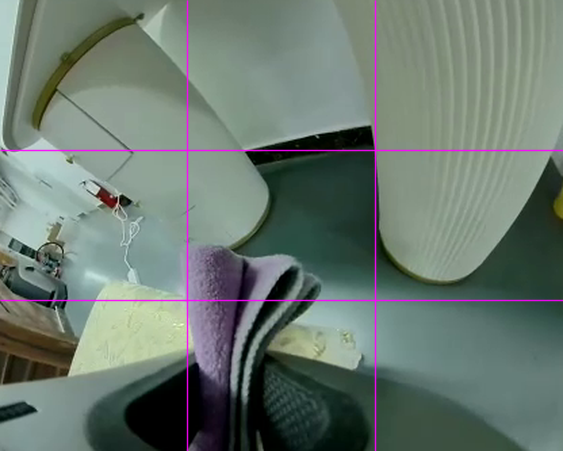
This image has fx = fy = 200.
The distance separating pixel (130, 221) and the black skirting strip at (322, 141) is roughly 151.1cm.
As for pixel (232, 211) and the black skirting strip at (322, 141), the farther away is the black skirting strip at (322, 141).
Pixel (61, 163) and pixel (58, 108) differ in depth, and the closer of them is pixel (58, 108).
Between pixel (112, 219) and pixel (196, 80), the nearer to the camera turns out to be pixel (196, 80).
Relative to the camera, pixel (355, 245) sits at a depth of 58.0cm.
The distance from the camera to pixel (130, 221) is 137.3cm.
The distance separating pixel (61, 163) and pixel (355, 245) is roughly 254.7cm.
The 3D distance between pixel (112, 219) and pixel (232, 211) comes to 186.4cm.
